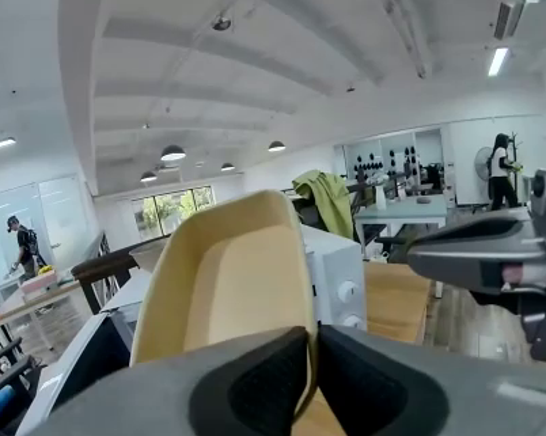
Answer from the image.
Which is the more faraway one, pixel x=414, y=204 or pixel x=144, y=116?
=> pixel x=144, y=116
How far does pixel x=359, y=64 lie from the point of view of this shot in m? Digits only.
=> 3.52
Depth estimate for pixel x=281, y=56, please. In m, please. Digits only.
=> 3.52
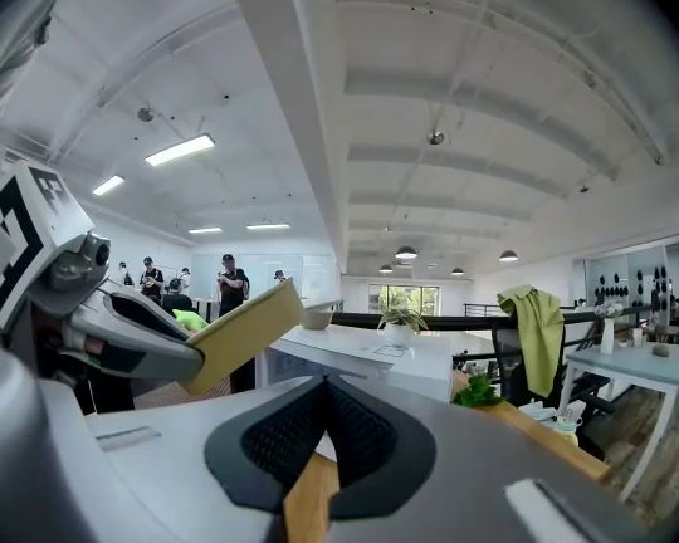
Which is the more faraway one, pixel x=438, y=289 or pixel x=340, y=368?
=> pixel x=438, y=289
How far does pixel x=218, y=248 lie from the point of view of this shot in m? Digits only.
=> 5.82
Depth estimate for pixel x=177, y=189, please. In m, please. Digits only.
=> 3.90
